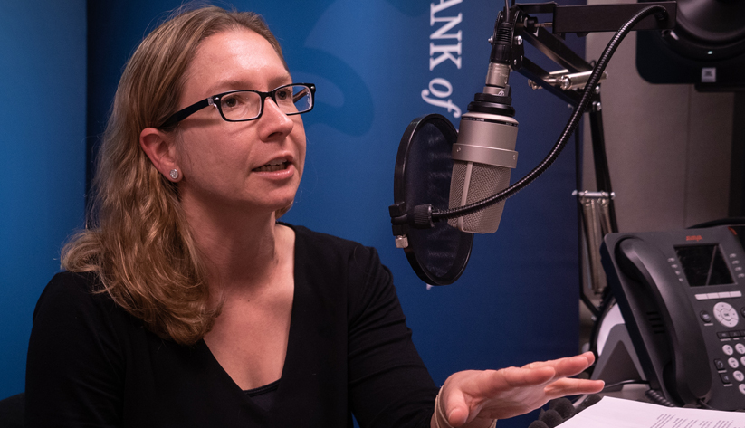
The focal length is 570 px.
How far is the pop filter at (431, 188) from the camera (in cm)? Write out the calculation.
Edges: (414, 119), (441, 285)
Actual span parallel to the image plane: about 20.6 cm
Span in pixels = sqrt((441 - 414)^2 + (285 - 119)^2) = 168 px
Distance = focal length * actual span / span in pixels = 570 * 20.6 / 168 = 69.9 cm
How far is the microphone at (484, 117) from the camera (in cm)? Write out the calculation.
Edges: (496, 26), (482, 233)
Actual span parallel to the image plane: about 23.8 cm
Span in pixels = sqrt((496 - 482)^2 + (233 - 26)^2) = 207 px
Distance = focal length * actual span / span in pixels = 570 * 23.8 / 207 = 65.5 cm
